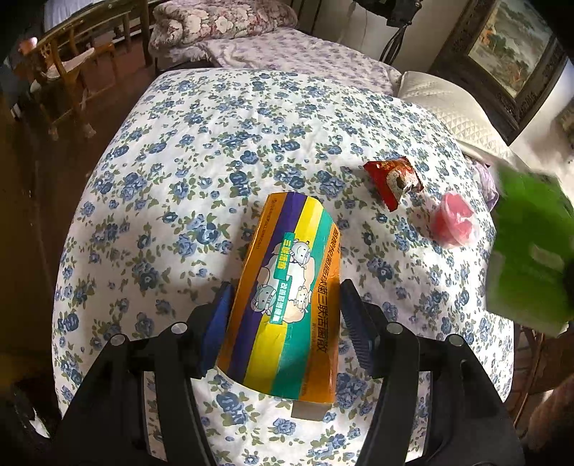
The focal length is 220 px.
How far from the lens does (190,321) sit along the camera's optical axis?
8.3cm

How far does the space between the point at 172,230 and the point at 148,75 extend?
1.721m

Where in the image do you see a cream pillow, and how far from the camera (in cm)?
(452, 108), 43.9 cm

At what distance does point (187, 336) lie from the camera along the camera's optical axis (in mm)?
72

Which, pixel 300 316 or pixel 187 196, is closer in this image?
pixel 300 316

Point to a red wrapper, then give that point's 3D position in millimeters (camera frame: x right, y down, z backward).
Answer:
[395,179], at (89, -42, -165)

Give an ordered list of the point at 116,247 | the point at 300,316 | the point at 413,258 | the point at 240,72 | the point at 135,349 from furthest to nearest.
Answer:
the point at 240,72, the point at 413,258, the point at 116,247, the point at 300,316, the point at 135,349

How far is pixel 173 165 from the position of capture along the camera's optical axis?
161 millimetres

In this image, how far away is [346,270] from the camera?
0.483ft

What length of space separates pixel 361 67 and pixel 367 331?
1144mm

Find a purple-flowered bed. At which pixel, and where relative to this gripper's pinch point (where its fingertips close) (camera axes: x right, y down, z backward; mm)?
(305,57), offset (81, -806, -639)

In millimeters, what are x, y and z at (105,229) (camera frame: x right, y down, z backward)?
(-140, 0, -127)

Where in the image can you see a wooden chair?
(61,68)

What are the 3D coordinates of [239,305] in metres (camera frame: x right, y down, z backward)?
(-0.022, 0.035, -0.097)

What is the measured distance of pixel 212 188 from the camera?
0.519ft

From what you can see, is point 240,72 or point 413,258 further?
point 240,72

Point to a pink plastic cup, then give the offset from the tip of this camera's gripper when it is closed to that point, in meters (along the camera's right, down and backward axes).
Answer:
(454, 220), offset (0.145, -0.042, -0.021)

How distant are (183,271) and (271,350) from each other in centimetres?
8.0

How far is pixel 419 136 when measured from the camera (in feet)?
0.840

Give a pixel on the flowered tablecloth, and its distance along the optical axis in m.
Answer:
(201, 151), 0.172 m

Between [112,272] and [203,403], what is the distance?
0.106m

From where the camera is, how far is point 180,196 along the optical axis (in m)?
0.151

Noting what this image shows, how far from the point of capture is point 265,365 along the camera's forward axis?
3.05 inches
